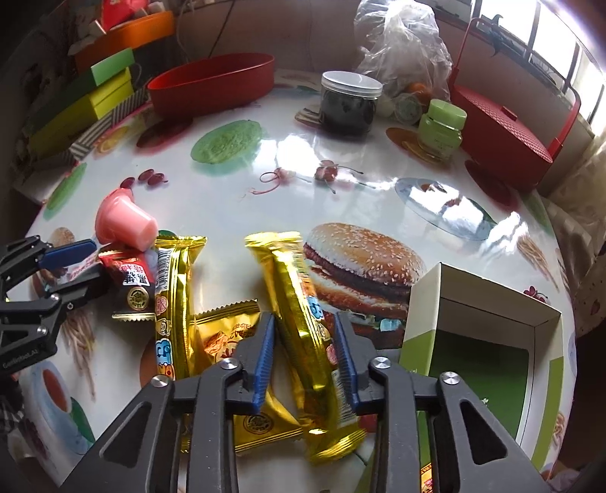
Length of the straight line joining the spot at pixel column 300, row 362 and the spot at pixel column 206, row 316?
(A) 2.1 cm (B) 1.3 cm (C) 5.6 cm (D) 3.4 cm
C
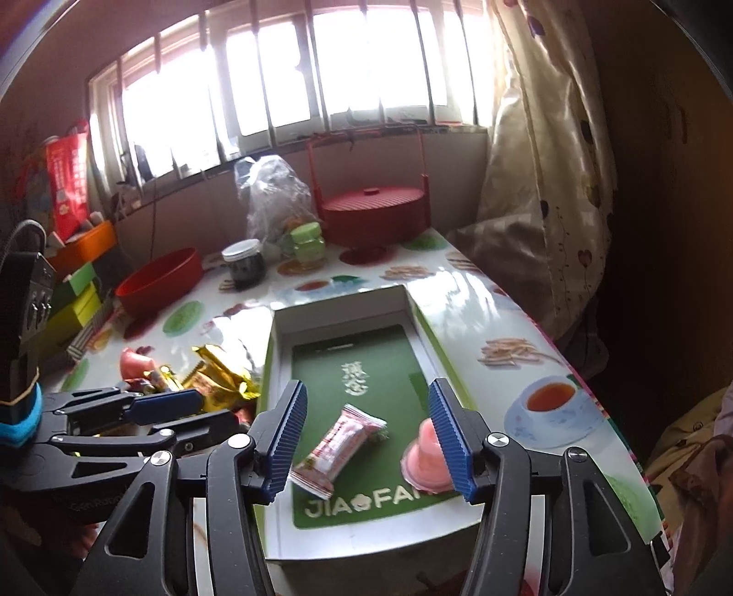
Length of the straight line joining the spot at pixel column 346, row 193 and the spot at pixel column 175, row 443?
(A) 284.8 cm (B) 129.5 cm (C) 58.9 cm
C
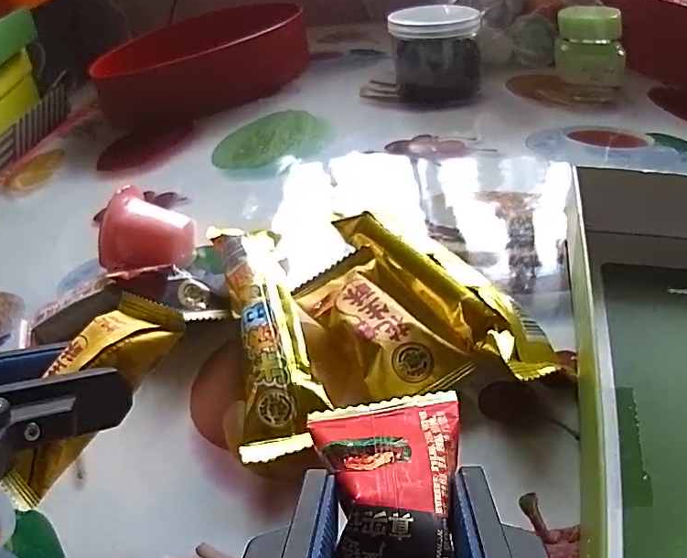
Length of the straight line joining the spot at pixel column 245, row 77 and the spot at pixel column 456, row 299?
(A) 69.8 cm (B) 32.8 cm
B
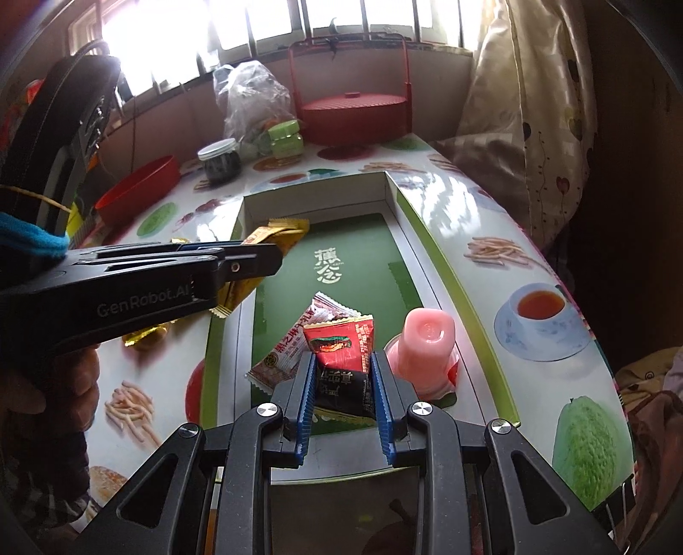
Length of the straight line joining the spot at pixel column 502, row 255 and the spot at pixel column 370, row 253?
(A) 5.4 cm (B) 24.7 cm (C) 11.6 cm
C
